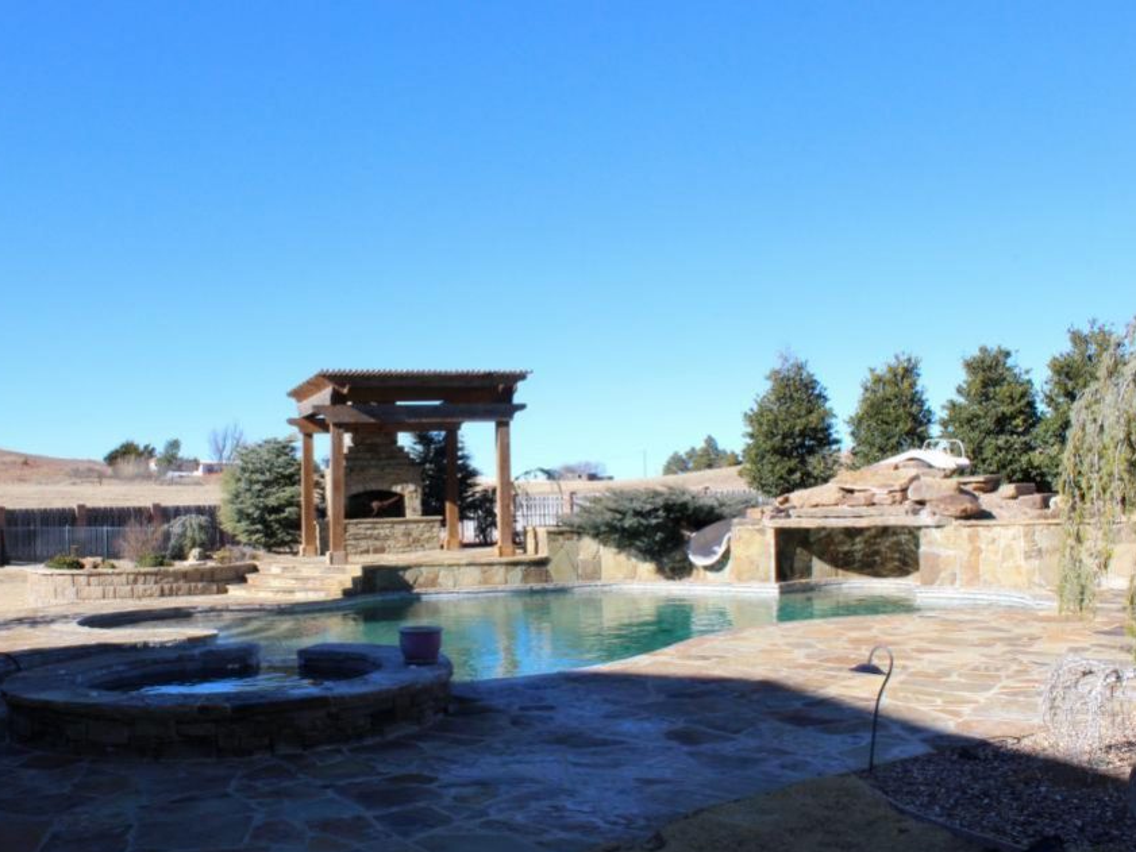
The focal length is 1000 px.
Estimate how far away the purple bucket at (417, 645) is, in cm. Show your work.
Edge pixels: (398, 643), (441, 643)
True span ≈ 29.9 cm
Span in the image = 441 − 398 = 43 px
Depth = focal length × true span / span in the image = 1000 × 29.9 / 43 = 695.3 cm
